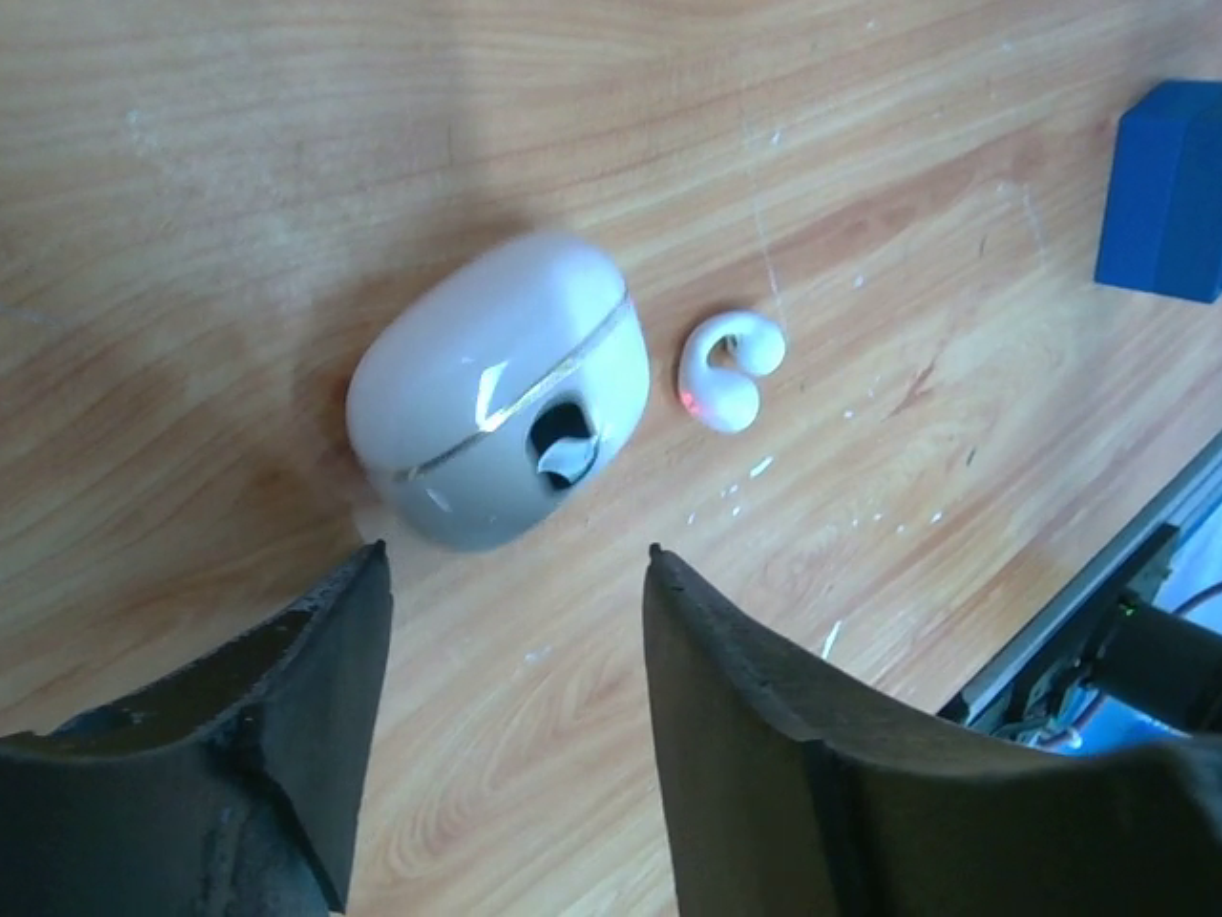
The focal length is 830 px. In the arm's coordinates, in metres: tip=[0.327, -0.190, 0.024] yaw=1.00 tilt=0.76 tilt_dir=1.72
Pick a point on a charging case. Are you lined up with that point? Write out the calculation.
Charging case: at (499, 383)
Spot straight below the gripper: (462, 524)
Error right in the image ≈ -0.009 m (measured in the arm's xy plane; from this camera angle, the point appears right of the landing spot)
Error up in the image ≈ 0.037 m
Image right, in the arm's axes = (cos(yaw), sin(yaw)) = (cos(1.00), sin(1.00)) = (0.540, 0.841)
Image up, in the arm's axes = (-sin(yaw), cos(yaw)) = (-0.841, 0.540)
Move = error right × image right + error up × image up = -0.009 × (0.540, 0.841) + 0.037 × (-0.841, 0.540) = (-0.036, 0.012) m
New position = tip + move = (0.327, -0.190) + (-0.036, 0.012) = (0.291, -0.178) m
Distance to move = √((-0.036)² + 0.012²) = 0.038 m
Lined up (within 0.02 m)? 0.038 ≥ 0.02, so no
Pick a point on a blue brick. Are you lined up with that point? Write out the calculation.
Blue brick: at (1201, 161)
Spot straight below the gripper: (462, 524)
Error right in the image ≈ 0.269 m
Error up in the image ≈ 0.064 m
Image right, in the arm's axes = (cos(yaw), sin(yaw)) = (cos(1.00), sin(1.00)) = (0.540, 0.841)
Image up, in the arm's axes = (-sin(yaw), cos(yaw)) = (-0.841, 0.540)
Move = error right × image right + error up × image up = 0.269 × (0.540, 0.841) + 0.064 × (-0.841, 0.540) = (0.091, 0.261) m
New position = tip + move = (0.327, -0.190) + (0.091, 0.261) = (0.418, 0.071) m
Distance to move = √(0.091² + 0.261²) = 0.276 m
Lined up (within 0.02 m)? 0.276 ≥ 0.02, so no
